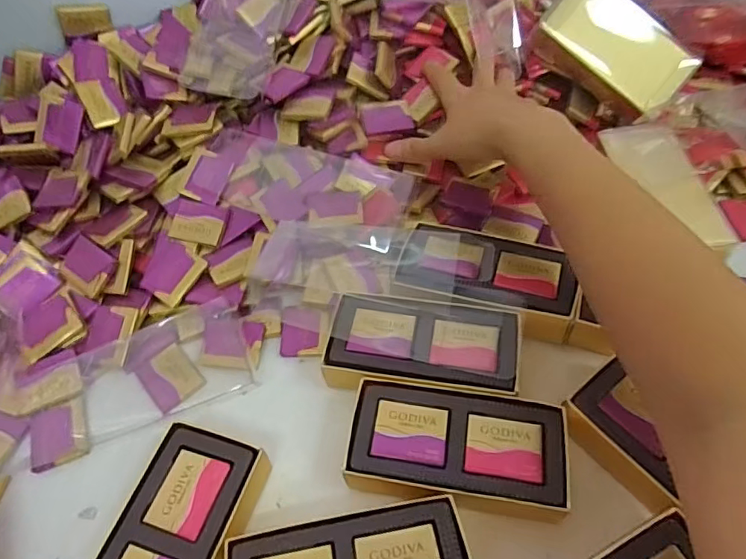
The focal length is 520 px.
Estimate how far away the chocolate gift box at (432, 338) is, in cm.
32.3
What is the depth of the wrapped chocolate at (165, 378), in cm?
34.1
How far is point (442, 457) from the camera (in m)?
0.271
